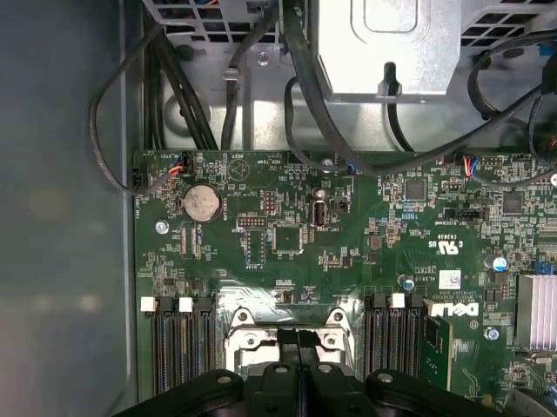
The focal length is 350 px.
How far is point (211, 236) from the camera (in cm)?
20.2
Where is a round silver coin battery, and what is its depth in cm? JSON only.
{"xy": [201, 202], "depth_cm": 19.5}
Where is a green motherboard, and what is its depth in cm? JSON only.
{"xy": [348, 260], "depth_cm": 20.3}
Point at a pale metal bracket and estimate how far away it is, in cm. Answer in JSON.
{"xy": [383, 43], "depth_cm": 11.5}
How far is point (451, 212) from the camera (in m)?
0.202
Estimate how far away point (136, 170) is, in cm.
19.2
